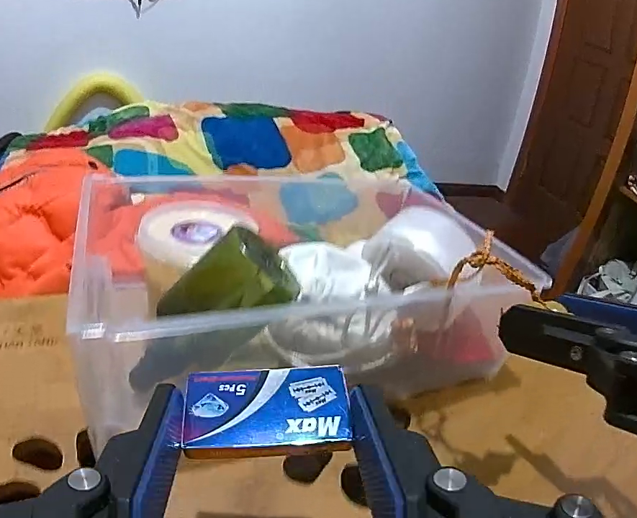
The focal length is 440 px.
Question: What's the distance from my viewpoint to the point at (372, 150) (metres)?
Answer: 0.83

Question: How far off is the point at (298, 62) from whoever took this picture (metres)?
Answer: 1.68

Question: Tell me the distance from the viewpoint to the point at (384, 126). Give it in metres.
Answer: 0.88

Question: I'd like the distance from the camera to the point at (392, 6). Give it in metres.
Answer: 1.68

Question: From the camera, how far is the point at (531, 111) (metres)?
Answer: 2.19

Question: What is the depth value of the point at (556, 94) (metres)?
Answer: 2.01

